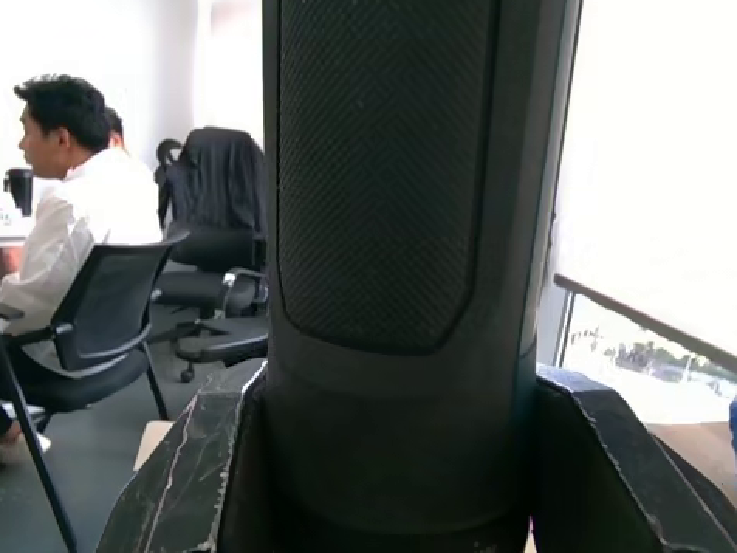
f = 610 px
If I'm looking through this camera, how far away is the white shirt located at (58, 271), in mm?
~1451 millimeters.
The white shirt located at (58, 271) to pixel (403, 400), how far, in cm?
~157.8 centimeters.
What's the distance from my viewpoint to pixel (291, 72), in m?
~0.064 meters.
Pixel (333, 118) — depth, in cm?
~6.3 centimeters.
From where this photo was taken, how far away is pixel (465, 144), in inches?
~2.4 inches.
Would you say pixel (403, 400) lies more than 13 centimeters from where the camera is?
Nope.
